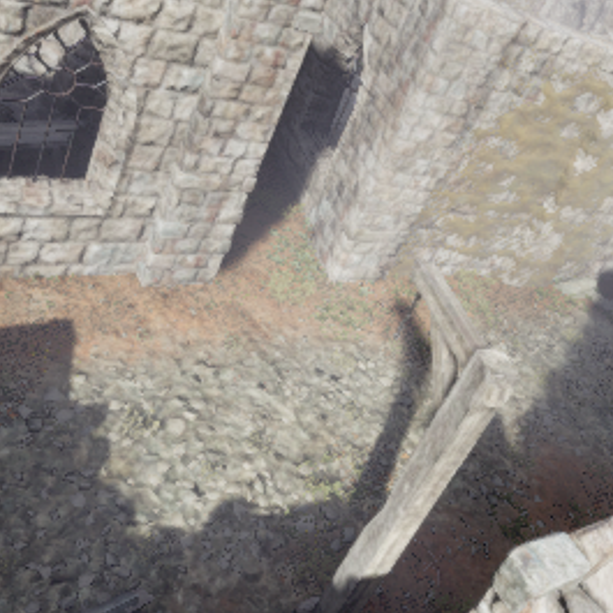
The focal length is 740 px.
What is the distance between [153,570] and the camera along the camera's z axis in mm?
9327

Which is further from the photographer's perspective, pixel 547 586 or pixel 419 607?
pixel 419 607

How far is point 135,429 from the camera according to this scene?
10737 mm

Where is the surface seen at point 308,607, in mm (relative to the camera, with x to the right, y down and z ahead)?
(84, 2884, 8073)

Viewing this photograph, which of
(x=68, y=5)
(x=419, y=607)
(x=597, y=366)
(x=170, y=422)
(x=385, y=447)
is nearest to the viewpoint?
(x=68, y=5)

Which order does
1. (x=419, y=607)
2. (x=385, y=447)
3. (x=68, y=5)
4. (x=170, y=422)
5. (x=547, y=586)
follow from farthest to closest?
(x=385, y=447), (x=170, y=422), (x=419, y=607), (x=68, y=5), (x=547, y=586)

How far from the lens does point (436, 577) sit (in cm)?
1042

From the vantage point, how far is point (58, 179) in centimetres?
1190

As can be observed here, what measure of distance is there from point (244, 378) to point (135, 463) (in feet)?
7.66

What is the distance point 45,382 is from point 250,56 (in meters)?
5.31

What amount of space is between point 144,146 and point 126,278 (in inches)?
102

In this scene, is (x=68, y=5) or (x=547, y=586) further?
(x=68, y=5)

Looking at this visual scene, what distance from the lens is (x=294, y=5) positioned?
401 inches

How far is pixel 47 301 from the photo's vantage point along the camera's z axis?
472 inches

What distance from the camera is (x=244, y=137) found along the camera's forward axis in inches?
455

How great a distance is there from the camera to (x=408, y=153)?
43.4 feet

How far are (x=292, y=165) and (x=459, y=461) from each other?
11849 mm

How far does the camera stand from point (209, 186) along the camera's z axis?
12.0m

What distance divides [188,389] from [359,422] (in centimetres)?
270

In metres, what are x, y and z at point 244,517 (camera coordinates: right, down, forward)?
(-0.72, 2.56, 10.22)

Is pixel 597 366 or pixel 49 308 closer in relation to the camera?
pixel 49 308

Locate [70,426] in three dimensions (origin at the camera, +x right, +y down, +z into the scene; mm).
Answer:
(-2977, 1429, 10450)

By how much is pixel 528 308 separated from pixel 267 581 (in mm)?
9403
